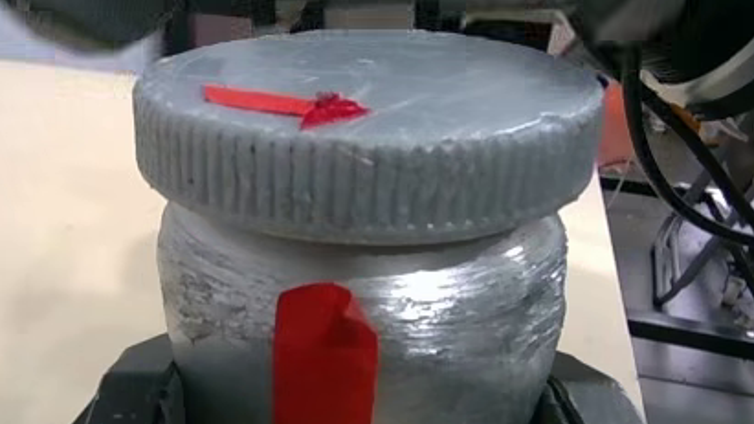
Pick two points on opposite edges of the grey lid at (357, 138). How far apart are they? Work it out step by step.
True size ≈ 4.4 cm
Opposite edges: (134, 138), (598, 138)
Size in pixels = 598 - 134 = 464 px
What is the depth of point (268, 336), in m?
0.067
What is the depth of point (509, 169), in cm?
6.0
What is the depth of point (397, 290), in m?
0.063
